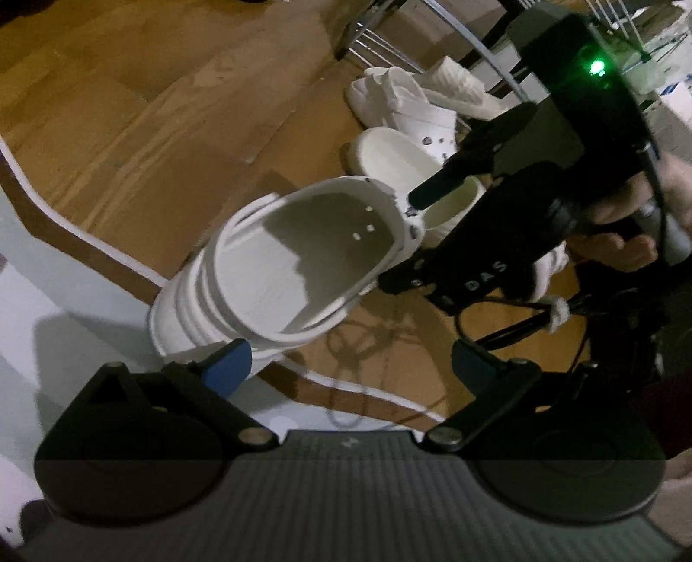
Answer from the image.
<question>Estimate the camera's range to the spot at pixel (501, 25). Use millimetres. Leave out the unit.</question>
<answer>794</answer>
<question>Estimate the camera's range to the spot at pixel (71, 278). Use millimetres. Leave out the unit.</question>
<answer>162</answer>
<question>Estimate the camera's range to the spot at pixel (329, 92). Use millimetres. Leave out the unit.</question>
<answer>444</answer>
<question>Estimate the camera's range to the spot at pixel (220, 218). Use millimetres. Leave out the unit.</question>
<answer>261</answer>
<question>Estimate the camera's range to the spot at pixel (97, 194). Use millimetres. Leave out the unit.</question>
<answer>195</answer>
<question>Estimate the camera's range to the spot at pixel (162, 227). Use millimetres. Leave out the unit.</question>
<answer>225</answer>
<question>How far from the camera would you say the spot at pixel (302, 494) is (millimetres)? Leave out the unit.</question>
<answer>45</answer>
